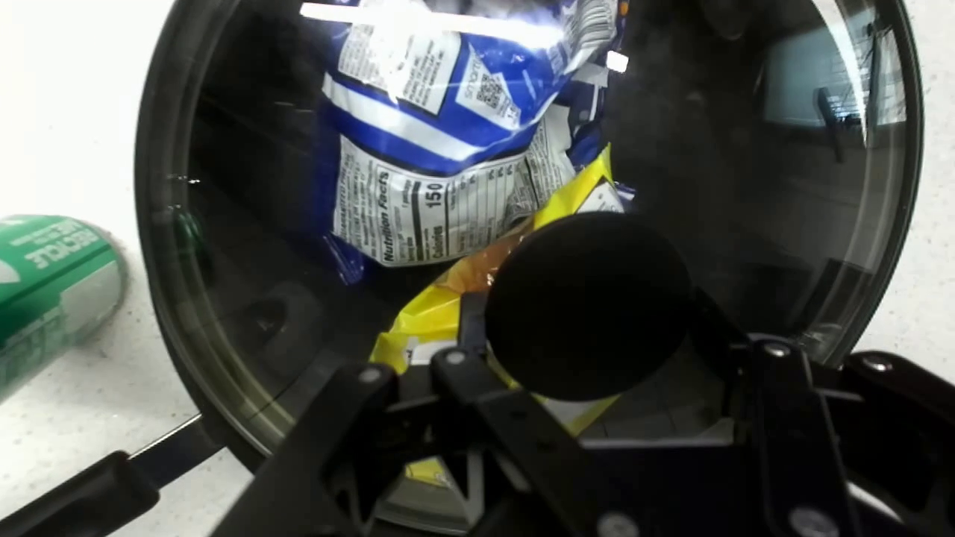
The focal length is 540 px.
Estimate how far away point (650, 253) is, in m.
0.15
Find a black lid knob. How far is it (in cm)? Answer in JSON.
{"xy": [590, 299], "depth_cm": 15.1}
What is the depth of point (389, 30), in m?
0.19
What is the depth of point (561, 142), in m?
0.23
